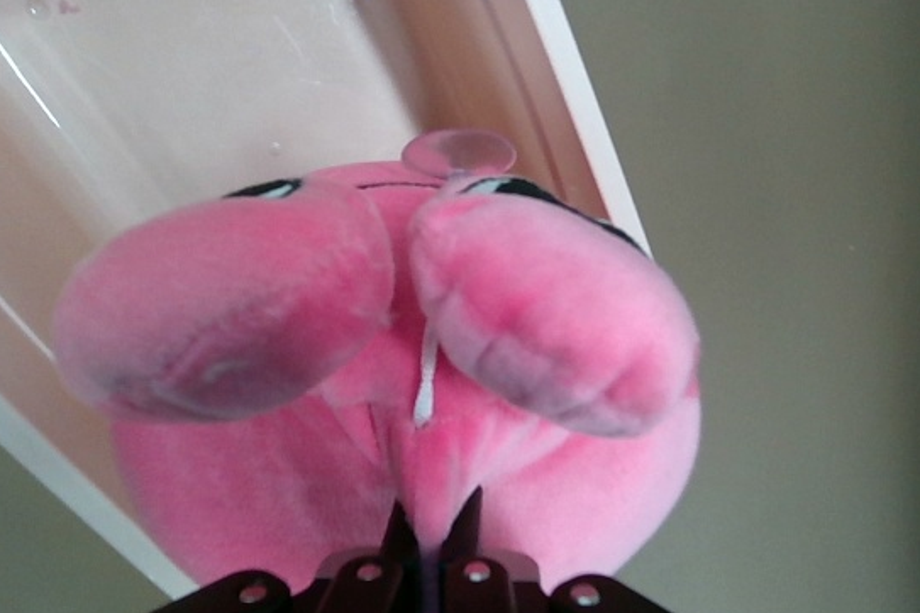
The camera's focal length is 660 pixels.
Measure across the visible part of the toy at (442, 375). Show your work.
Actual span ~ 14.1 cm
Endpoints: (123, 472), (684, 303)
Span in the image = sqrt((684 - 123)**2 + (472 - 303)**2) = 586 px
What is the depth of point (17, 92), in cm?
30.1
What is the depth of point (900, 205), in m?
0.499
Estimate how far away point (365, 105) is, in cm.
35.1
